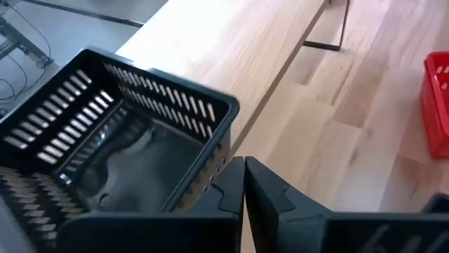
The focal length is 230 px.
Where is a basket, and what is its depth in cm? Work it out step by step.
Position in the image: (436, 83)
Edges: (434, 53), (434, 157)
Span in the image = 157 - 53 = 104 px
Actual span ≈ 11.8 cm
Depth = focal length · actual span / span in the image = 230 · 11.8 / 104 = 26.1 cm
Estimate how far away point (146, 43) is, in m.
0.258
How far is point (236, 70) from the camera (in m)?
0.195
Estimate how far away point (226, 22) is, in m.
0.237
